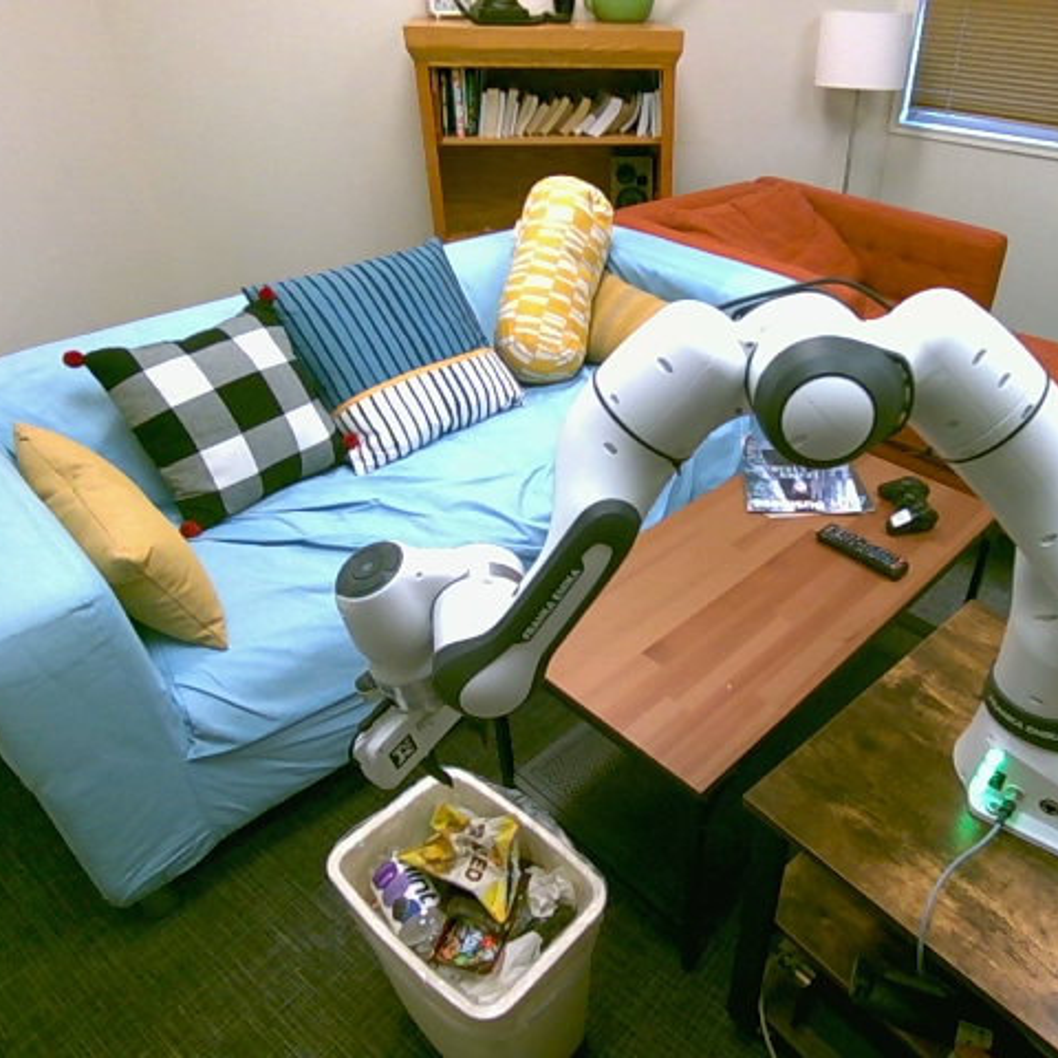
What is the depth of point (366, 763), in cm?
89.3
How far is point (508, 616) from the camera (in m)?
0.77
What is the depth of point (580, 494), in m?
0.74
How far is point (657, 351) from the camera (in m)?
0.71
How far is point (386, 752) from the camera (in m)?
0.90
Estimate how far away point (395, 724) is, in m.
0.90
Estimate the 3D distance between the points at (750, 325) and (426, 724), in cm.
53.9
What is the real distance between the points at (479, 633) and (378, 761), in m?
0.22
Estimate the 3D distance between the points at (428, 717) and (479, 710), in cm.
17.5
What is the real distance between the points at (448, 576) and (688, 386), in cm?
30.0
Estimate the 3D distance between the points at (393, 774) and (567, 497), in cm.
38.6
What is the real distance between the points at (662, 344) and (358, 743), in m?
0.50
